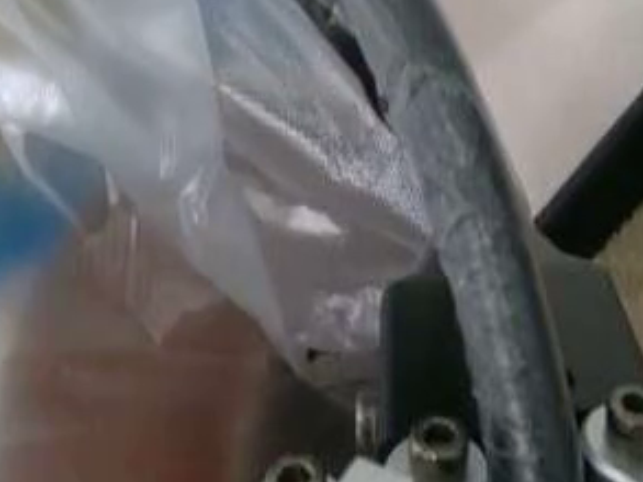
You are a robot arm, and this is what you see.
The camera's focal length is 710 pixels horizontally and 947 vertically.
Is the point at x=633, y=33 further back in the scene than the point at x=501, y=292? Yes
Depth reading at the point at x=426, y=441, in inches? Answer in a sentence. It's roughly 3.6 inches from the lens.
Of the point at x=604, y=163 and the point at x=481, y=303, which one is farther from the camera? Answer in a sentence. My answer is the point at x=604, y=163.
Give me the depth of the point at x=593, y=362. (Unit: inches) Tell me briefly. Maybe 4.0 inches.
What depth would a depth sensor at the camera report for the point at x=494, y=369, in inches? Answer in a sentence. The point at x=494, y=369 sits about 3.4 inches away.
How far does the point at x=501, y=292 sit from the point at x=593, y=362, in inches? Tell me briefly. About 0.9 inches apart.
